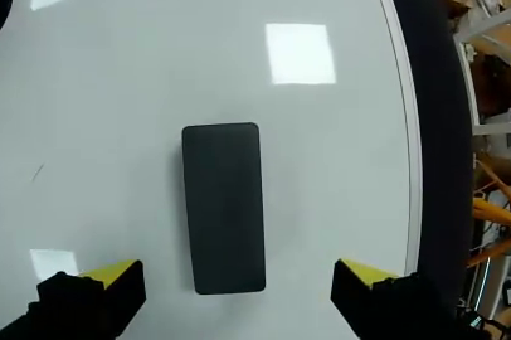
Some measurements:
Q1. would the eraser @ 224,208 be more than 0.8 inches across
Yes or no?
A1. Yes.

